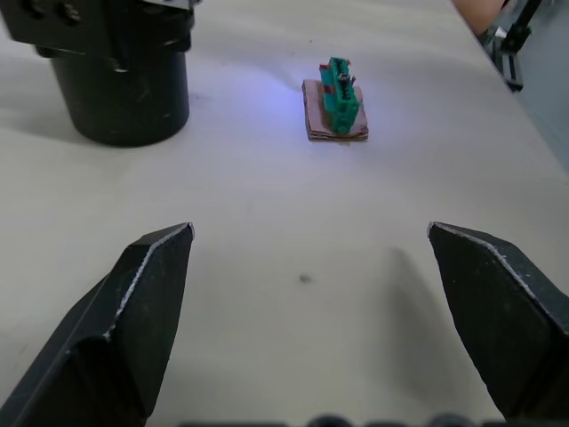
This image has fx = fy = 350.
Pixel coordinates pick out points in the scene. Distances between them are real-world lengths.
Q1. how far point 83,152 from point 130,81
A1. 0.036 m

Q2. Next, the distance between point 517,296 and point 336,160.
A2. 0.092 m

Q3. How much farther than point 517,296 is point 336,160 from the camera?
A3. 0.081 m

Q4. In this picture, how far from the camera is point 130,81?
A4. 0.118 m

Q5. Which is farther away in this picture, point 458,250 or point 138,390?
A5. Point 458,250

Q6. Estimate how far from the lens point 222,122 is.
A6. 0.157 m

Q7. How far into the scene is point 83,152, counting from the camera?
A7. 0.132 m

